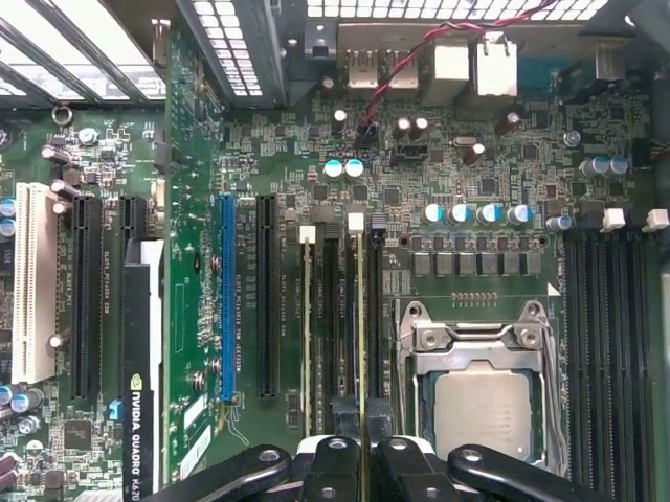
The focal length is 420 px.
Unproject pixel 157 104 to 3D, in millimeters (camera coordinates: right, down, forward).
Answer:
(-81, -71, 190)

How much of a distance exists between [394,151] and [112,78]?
0.398 ft

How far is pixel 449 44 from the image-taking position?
0.554 ft

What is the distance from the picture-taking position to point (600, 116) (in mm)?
200

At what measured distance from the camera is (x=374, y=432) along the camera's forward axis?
0.434 feet

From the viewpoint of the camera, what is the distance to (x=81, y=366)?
0.591ft

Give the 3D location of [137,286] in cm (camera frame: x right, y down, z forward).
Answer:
(-5.7, 0.8, 12.1)

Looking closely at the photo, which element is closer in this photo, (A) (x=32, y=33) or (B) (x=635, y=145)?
(A) (x=32, y=33)

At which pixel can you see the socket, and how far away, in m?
[482,409], 0.185 m

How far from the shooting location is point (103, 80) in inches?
6.69

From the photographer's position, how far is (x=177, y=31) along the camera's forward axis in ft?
0.418

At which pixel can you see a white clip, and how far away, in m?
(356, 220), 0.175 m

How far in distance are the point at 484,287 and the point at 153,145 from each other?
0.168 meters

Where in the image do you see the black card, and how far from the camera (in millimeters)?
(141,366), 120 millimeters

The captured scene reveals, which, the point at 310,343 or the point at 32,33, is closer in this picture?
the point at 32,33

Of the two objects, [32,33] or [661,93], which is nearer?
[32,33]

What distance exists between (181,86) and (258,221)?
0.068 meters

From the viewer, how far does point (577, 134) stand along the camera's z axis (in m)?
0.196

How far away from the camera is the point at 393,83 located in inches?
7.12

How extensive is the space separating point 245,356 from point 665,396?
197 mm
